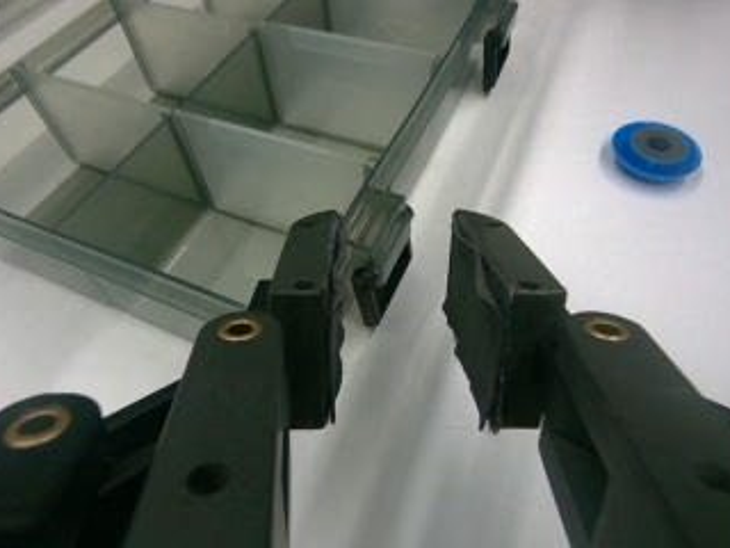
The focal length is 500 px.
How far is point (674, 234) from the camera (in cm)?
15.9
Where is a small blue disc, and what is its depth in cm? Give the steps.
Position in the image: (655, 154)
Opposite edges: (614, 151), (699, 151)
Span in the image = 699 - 614 = 85 px
Real span: about 2.8 cm
Distance = focal length * real span / span in the image = 500 * 2.8 / 85 = 16.5 cm
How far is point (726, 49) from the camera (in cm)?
21.7
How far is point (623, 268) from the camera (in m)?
0.152
